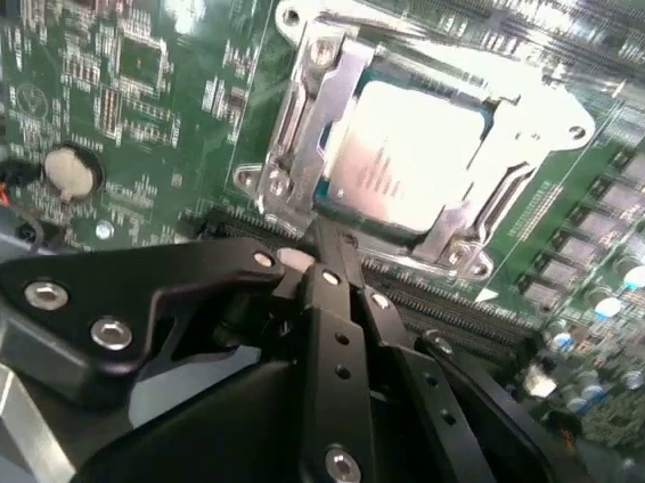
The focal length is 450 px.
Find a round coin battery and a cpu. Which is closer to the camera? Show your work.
Round coin battery: pixel (72, 171), depth ~ 17.5 cm
Cpu: pixel (417, 154), depth ~ 14.4 cm
Comparison: 14.4 < 17.5
Closer: cpu
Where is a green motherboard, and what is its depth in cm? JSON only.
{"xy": [115, 101], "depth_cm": 16.3}
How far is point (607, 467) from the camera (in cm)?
20.5
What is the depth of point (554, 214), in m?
0.155
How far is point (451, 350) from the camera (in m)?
0.119
